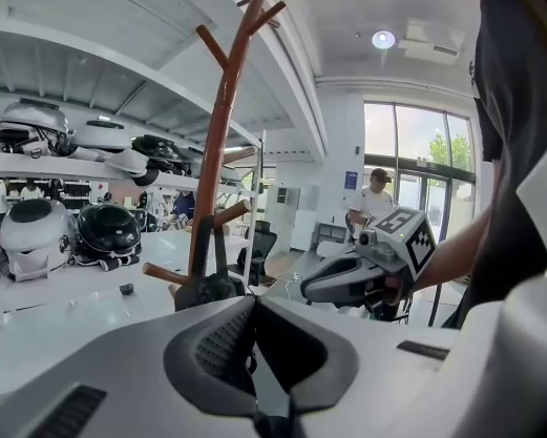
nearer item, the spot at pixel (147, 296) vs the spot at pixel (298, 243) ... spot at pixel (147, 296)
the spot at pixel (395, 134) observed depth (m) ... 4.3
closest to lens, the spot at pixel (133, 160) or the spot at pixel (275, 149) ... spot at pixel (133, 160)
